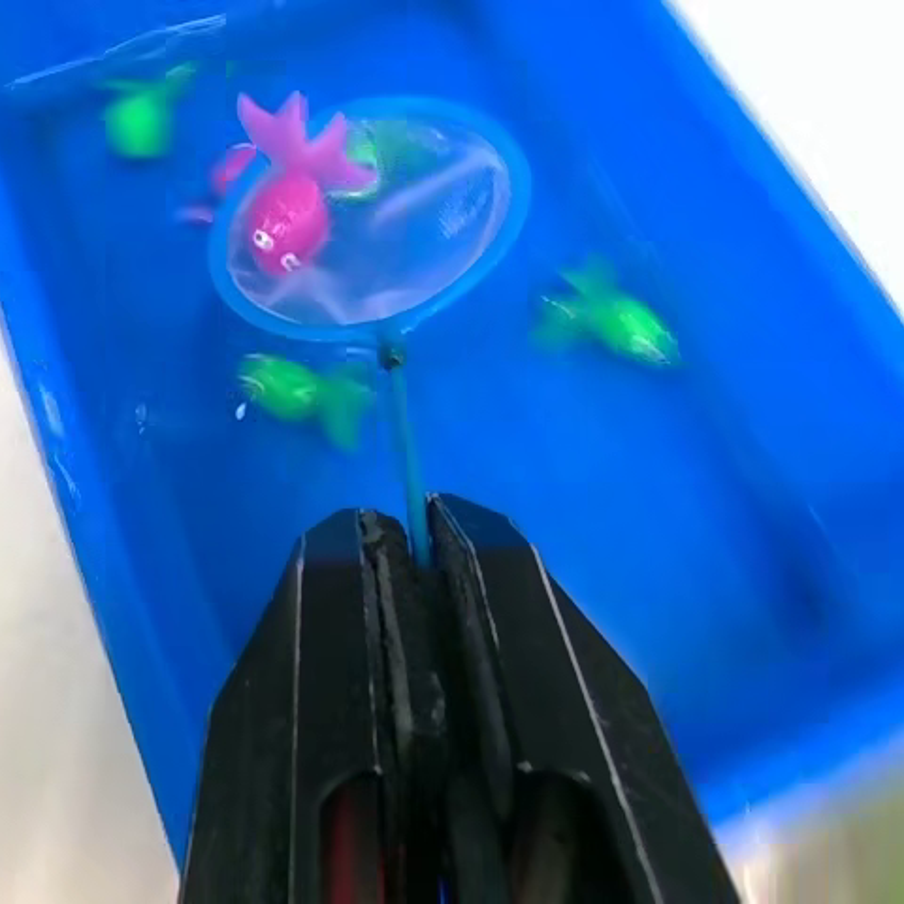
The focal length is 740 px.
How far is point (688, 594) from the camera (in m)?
0.19
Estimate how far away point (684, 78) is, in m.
0.19
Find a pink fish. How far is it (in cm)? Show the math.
Pixel: (283, 189)
Edge pixels: (266, 184), (375, 175)
Span in the image = sqrt((375 - 266)^2 + (184 - 175)^2) = 109 px
Actual span: about 2.8 cm
Depth = focal length * actual span / span in the image = 740 * 2.8 / 109 = 19.0 cm
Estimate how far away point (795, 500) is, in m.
0.19
